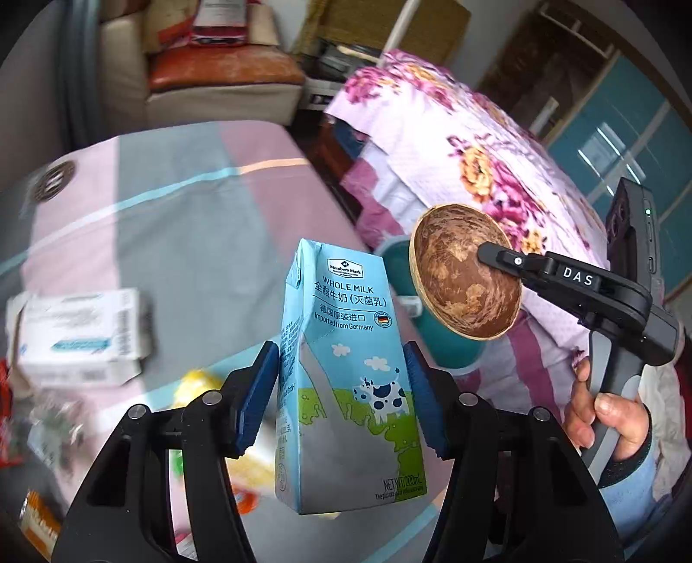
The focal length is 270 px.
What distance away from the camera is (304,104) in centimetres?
120.8

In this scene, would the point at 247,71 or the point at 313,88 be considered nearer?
the point at 247,71

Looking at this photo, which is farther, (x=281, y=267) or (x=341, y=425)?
(x=281, y=267)

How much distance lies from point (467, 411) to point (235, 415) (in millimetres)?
70

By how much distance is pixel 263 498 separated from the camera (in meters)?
0.138

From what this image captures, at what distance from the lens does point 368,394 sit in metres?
0.092

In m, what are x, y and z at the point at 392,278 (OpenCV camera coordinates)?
(0.100, -0.006, 0.493)

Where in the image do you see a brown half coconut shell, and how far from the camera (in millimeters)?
[449,286], 201 millimeters

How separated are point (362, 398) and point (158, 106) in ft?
3.596

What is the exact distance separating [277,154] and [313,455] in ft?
1.147

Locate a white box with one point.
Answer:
(78, 337)

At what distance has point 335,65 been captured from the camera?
1.253 meters

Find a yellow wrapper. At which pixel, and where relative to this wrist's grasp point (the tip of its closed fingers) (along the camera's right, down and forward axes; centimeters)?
(199, 381), offset (-8.6, 2.7, 1.0)

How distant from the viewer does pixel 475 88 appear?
211.1 centimetres

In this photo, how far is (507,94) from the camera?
2197 mm

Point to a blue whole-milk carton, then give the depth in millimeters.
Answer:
(334, 303), 114 millimeters

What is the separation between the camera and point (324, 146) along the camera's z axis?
907 millimetres

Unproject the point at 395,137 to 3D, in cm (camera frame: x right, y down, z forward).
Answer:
(13.4, -34.2, 55.0)

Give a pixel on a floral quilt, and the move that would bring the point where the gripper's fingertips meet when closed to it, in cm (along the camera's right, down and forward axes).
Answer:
[476,151], offset (28.7, -30.6, 32.1)

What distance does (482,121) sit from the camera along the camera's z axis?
54.8 centimetres

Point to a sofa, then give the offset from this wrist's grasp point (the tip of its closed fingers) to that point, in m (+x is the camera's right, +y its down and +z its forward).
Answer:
(216, 82), offset (-0.445, -0.760, 0.559)

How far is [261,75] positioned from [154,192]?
881 mm

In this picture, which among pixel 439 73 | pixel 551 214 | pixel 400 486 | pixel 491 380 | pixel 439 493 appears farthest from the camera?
pixel 439 73
